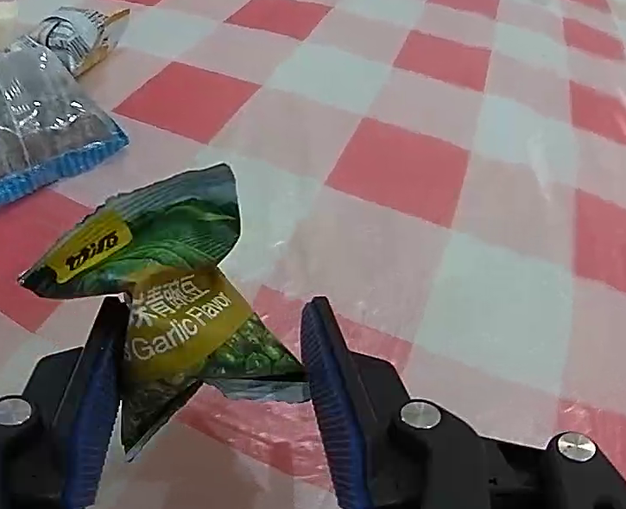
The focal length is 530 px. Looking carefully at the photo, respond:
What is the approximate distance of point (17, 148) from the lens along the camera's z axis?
182 mm

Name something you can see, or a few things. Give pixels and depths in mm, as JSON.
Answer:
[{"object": "round table", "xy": [515, 92], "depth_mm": 284}]

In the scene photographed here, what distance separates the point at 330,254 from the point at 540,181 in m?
0.114

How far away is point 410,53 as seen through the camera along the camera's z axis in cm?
30.0

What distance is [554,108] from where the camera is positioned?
0.277 m

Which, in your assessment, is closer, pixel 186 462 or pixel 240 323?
pixel 240 323

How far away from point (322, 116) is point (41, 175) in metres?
0.132

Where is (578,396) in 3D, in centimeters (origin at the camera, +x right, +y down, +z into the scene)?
(9.3, 5.1, 16.3)

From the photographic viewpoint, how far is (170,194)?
0.107m

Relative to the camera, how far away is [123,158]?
8.48 inches

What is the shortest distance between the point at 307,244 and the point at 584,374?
0.375 ft

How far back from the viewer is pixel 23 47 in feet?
0.676

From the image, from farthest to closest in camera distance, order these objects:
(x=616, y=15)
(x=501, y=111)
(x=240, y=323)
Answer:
1. (x=616, y=15)
2. (x=501, y=111)
3. (x=240, y=323)

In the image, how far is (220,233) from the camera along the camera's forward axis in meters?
0.109

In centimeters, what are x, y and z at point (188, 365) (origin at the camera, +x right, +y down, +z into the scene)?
(-2.3, 2.2, 9.8)

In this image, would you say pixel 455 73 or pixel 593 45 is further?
pixel 593 45

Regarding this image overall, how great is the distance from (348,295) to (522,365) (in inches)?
2.62

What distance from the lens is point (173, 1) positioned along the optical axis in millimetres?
324
